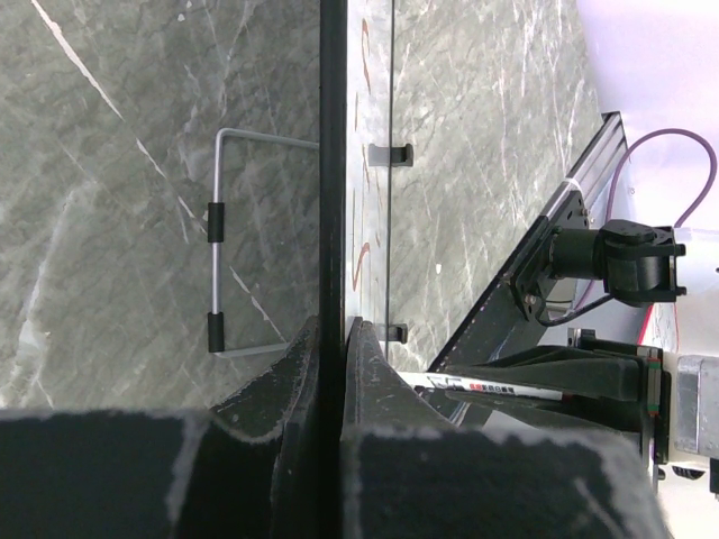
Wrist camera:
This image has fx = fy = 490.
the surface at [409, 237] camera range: 18 inches
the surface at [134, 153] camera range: 11 inches
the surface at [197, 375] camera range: 13 inches
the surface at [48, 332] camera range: 10 inches
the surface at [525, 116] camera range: 23 inches
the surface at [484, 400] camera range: 13 inches
